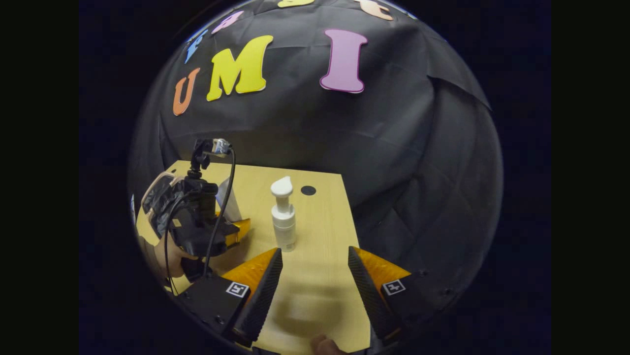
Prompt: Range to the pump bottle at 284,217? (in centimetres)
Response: Approximately 28.2 centimetres

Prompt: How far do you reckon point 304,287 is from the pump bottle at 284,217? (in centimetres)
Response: Approximately 19.0 centimetres

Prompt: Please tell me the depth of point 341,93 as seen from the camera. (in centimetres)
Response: Approximately 51.2 centimetres

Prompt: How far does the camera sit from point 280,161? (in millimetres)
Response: Approximately 716 millimetres

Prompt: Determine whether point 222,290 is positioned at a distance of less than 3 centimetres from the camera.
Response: No

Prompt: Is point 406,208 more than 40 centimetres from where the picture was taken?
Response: Yes

